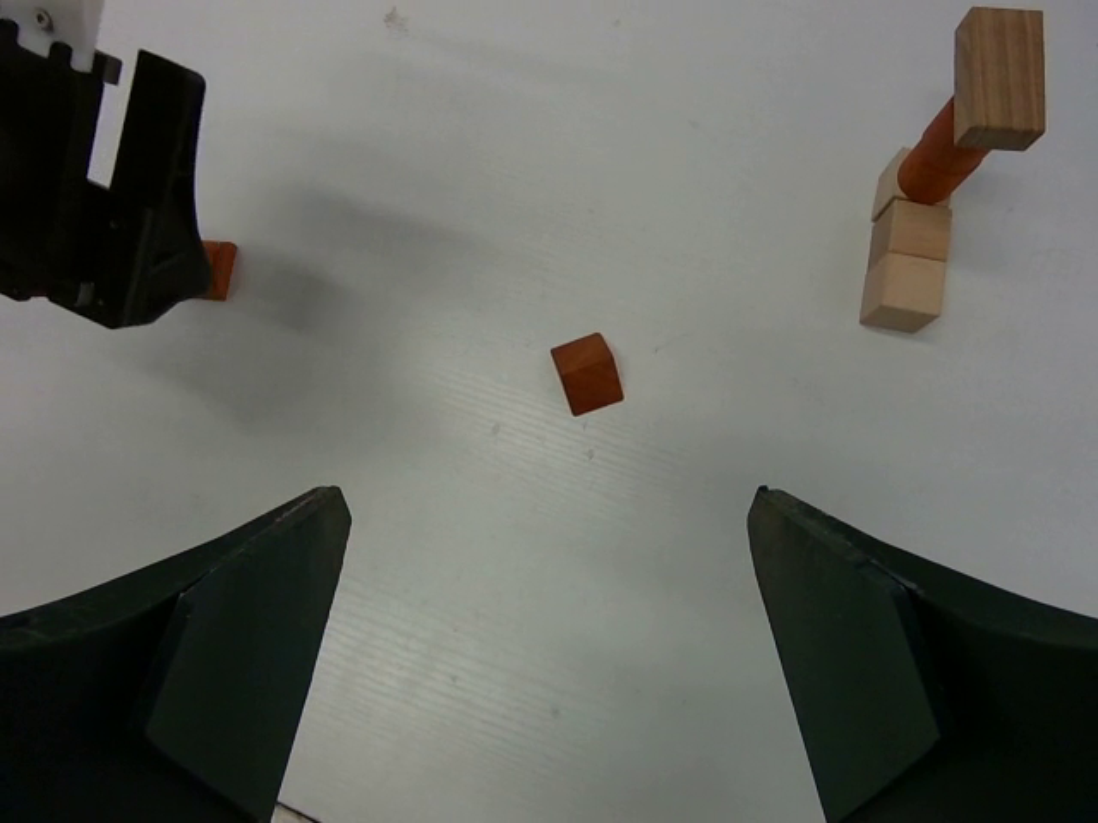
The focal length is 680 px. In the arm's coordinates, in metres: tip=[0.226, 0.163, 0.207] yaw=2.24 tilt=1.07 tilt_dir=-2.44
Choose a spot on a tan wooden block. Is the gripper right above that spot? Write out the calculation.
Tan wooden block: pixel (1001, 42)
Where the gripper would land: (574, 534)
Offset right in the image ≈ 0.186 m
Offset up in the image ≈ 0.200 m
Image right, in the arm's axes = (cos(yaw), sin(yaw)) = (cos(2.24), sin(2.24)) = (-0.620, 0.784)
Image up, in the arm's axes = (-sin(yaw), cos(yaw)) = (-0.784, -0.620)
Move = offset right * image right + offset up * image up = 0.186 * (-0.620, 0.784) + 0.200 * (-0.784, -0.620) = (-0.272, 0.022) m
New position = tip + move = (0.226, 0.163) + (-0.272, 0.022) = (-0.046, 0.185) m
Distance to move = sqrt((-0.272)^2 + 0.022^2) = 0.273 m
Lined up (within 0.02 m)? 0.273 >= 0.02, so no
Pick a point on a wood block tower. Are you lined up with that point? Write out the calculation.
Wood block tower: pixel (992, 110)
Where the gripper would land: (574, 534)
Offset right in the image ≈ 0.178 m
Offset up in the image ≈ 0.167 m
Image right, in the arm's axes = (cos(yaw), sin(yaw)) = (cos(2.24), sin(2.24)) = (-0.620, 0.784)
Image up, in the arm's axes = (-sin(yaw), cos(yaw)) = (-0.784, -0.620)
Move = offset right * image right + offset up * image up = 0.178 * (-0.620, 0.784) + 0.167 * (-0.784, -0.620) = (-0.241, 0.036) m
New position = tip + move = (0.226, 0.163) + (-0.241, 0.036) = (-0.015, 0.199) m
Distance to move = sqrt((-0.241)^2 + 0.036^2) = 0.244 m
Lined up (within 0.02 m)? 0.244 >= 0.02, so no
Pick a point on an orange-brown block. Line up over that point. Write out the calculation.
Orange-brown block: pixel (585, 364)
Where the gripper would land: (574, 534)
Offset right in the image ≈ 0.008 m
Offset up in the image ≈ 0.087 m
Image right, in the arm's axes = (cos(yaw), sin(yaw)) = (cos(2.24), sin(2.24)) = (-0.620, 0.784)
Image up, in the arm's axes = (-sin(yaw), cos(yaw)) = (-0.784, -0.620)
Move = offset right * image right + offset up * image up = 0.008 * (-0.620, 0.784) + 0.087 * (-0.784, -0.620) = (-0.073, -0.048) m
New position = tip + move = (0.226, 0.163) + (-0.073, -0.048) = (0.153, 0.115) m
Distance to move = sqrt((-0.073)^2 + (-0.048)^2) = 0.087 m
Lined up to begin with (within 0.02 m)? 0.087 >= 0.02, so no
